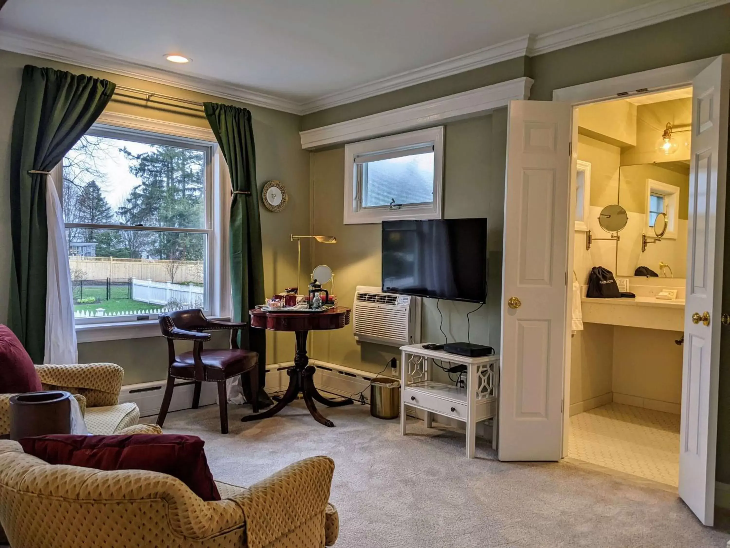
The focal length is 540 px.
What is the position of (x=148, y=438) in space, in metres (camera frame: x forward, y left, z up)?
(1.37, 0.54, -0.41)

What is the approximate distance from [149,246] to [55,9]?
1.70 metres

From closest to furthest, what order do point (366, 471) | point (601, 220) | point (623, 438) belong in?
1. point (366, 471)
2. point (623, 438)
3. point (601, 220)

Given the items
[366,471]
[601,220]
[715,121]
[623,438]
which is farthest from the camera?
[601,220]

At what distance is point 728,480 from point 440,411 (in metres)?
1.54

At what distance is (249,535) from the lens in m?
1.41

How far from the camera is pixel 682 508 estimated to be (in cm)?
269

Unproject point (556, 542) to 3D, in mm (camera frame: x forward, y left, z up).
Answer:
(2359, -829, -1160)

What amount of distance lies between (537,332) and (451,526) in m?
1.28

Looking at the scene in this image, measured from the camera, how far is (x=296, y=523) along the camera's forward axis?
5.19 ft

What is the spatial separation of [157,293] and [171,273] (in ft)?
0.63

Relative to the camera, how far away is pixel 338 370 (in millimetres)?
4738

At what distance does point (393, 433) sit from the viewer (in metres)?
3.74

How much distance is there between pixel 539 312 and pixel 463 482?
1.07 meters

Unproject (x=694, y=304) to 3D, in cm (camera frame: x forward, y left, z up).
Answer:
(269, -163, -15)

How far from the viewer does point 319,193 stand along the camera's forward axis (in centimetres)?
500

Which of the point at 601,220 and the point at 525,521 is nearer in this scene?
the point at 525,521

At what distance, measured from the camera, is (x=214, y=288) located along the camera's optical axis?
4480 mm

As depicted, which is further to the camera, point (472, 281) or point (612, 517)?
point (472, 281)

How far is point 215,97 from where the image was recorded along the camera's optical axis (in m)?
4.38

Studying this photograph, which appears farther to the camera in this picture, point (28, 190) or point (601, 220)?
point (601, 220)

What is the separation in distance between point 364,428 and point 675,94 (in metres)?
3.53

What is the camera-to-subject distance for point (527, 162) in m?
3.21
